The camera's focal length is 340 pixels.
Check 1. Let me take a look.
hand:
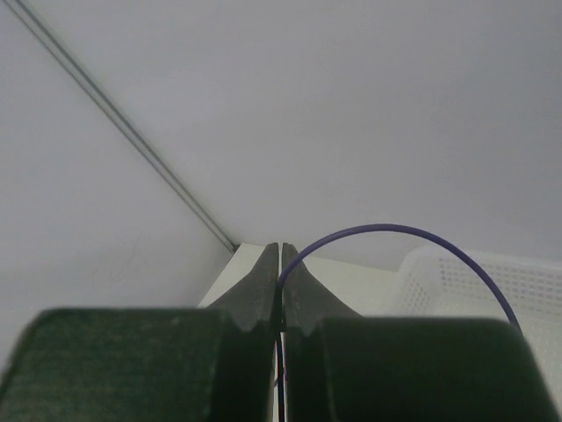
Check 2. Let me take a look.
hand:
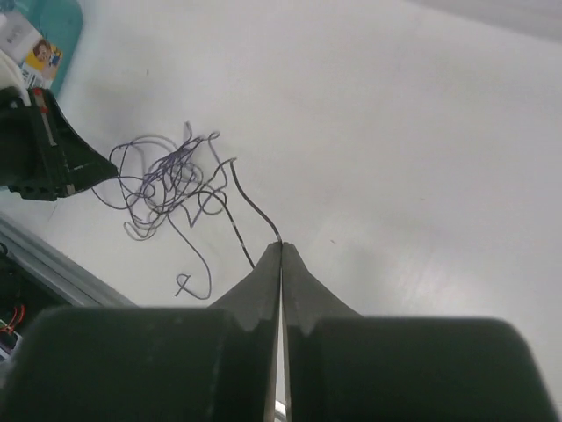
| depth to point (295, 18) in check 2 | 43 centimeters |
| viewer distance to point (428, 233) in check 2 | 36 centimeters |
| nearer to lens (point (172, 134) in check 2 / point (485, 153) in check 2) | Point (485, 153) in check 2 |
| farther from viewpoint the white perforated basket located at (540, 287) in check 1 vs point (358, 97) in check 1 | The white perforated basket located at (540, 287) in check 1 |
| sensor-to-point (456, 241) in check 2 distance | 35 centimeters |
